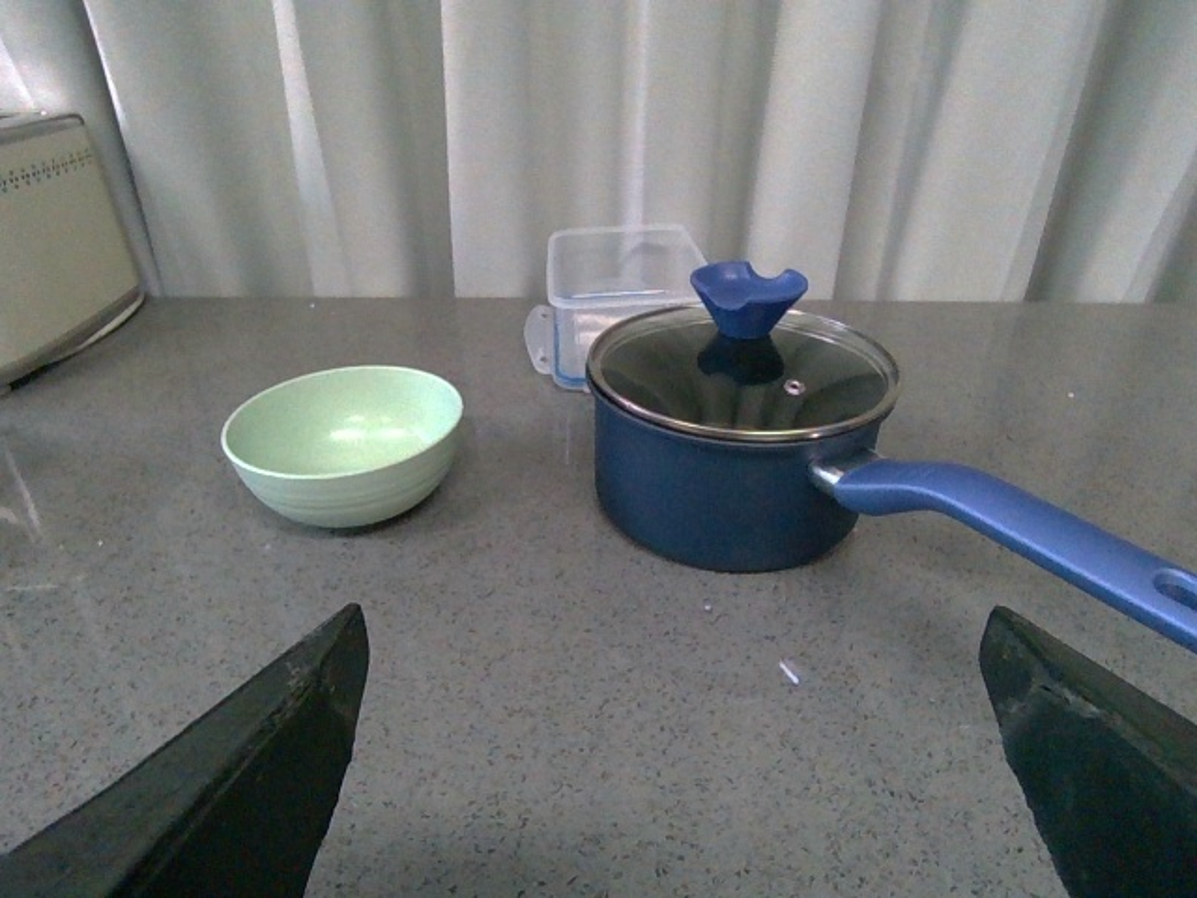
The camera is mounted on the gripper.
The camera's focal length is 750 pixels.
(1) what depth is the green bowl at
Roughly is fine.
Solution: 0.49 m.
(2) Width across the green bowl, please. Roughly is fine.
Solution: 0.13 m.
